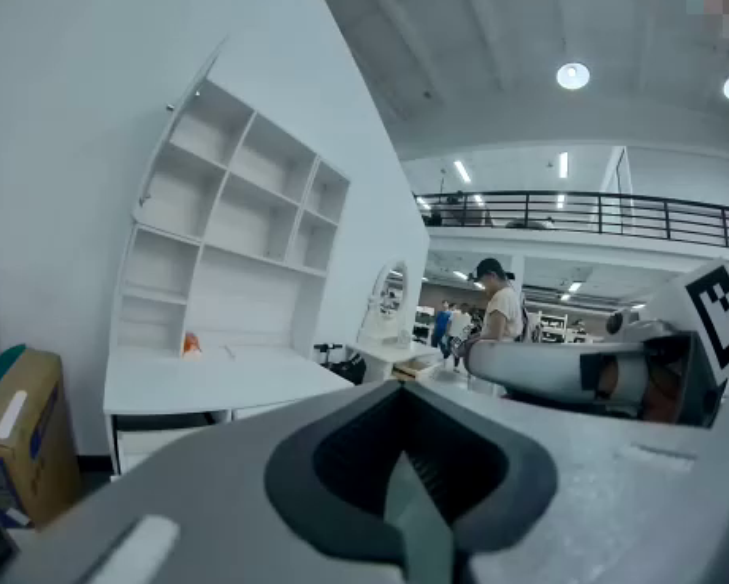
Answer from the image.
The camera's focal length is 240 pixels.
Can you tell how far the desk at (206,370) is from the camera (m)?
0.9 m
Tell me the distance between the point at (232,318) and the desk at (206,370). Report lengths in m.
0.4 m
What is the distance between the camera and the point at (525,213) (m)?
3.7 m
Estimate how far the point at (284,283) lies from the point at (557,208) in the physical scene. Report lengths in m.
4.8 m
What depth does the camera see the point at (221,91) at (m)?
0.8 m
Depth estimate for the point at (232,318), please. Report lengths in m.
1.3 m
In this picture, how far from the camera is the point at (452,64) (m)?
3.3 m
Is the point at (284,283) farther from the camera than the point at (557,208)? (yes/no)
no
